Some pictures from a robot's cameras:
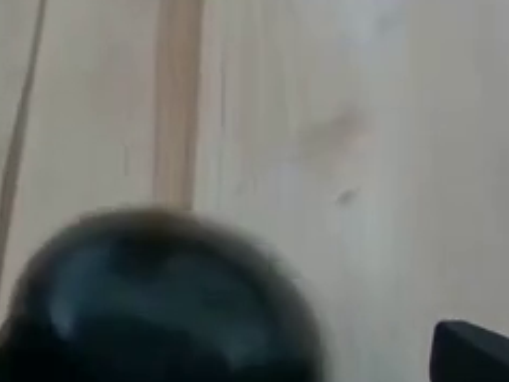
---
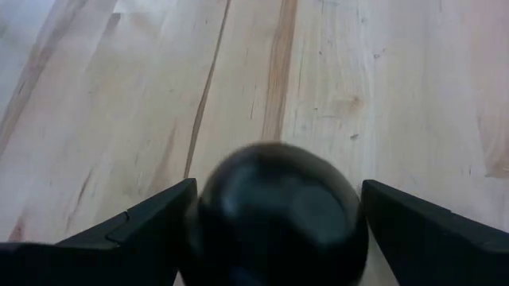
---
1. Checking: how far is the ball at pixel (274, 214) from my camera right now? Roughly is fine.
Roughly 69 mm
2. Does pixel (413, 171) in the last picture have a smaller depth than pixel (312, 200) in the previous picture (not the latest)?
Yes
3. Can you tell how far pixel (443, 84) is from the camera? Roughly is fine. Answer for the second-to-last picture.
Roughly 170 mm
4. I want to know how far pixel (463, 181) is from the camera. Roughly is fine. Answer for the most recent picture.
Roughly 104 mm
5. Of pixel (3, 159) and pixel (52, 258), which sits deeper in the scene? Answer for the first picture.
Pixel (3, 159)
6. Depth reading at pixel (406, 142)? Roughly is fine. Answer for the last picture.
Roughly 113 mm
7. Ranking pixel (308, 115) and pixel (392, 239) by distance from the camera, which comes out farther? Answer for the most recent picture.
Pixel (308, 115)
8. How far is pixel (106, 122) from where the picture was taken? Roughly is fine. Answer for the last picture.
Roughly 144 mm
